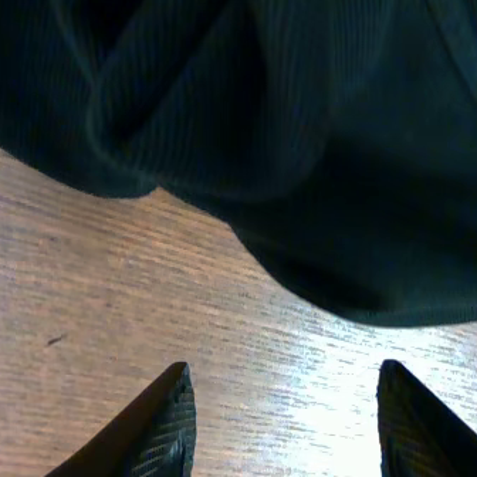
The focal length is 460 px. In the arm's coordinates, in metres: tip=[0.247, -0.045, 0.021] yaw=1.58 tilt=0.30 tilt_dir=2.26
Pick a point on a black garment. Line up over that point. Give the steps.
Black garment: pixel (450, 129)
Going straight down, the gripper lands at: (257, 310)
Offset right in the picture ~ 0.052 m
Offset up in the picture ~ 0.049 m
Picture right, in the arm's axes = (cos(yaw), sin(yaw)) = (cos(1.58), sin(1.58)) = (-0.009, 1.000)
Picture up, in the arm's axes = (-sin(yaw), cos(yaw)) = (-1.000, -0.009)
Move = offset right * picture right + offset up * picture up = 0.052 * (-0.009, 1.000) + 0.049 * (-1.000, -0.009) = (-0.049, 0.052) m
New position = tip + move = (0.247, -0.045) + (-0.049, 0.052) = (0.198, 0.007) m
Distance to move = sqrt((-0.049)**2 + 0.052**2) = 0.071 m
Lined up before moving (within 0.02 m)? 0.071 >= 0.02, so no
